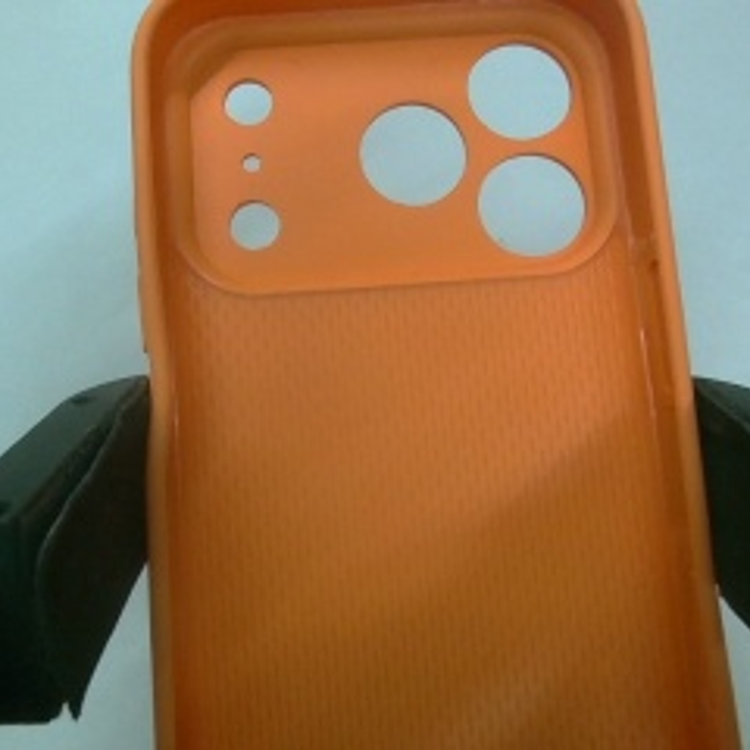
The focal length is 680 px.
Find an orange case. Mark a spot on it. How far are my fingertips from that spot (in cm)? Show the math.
Where the fingertips would meet: pixel (412, 414), depth ≈ 11.2 cm
Orange case: pixel (435, 576), depth ≈ 8.4 cm
Ahead = object depth − fingertip depth = 8.4 − 11.2 = -2.8 cm
Right of the fingertips ≈ 0.0 cm
Down from the fingertips ≈ 1.9 cm
Distance = √(ahead² + right² + down²) = √((-2.8)² + 0.0² + 1.9²) = 3.4 cm
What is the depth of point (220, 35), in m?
0.091
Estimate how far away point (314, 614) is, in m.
0.084
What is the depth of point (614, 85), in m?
0.090
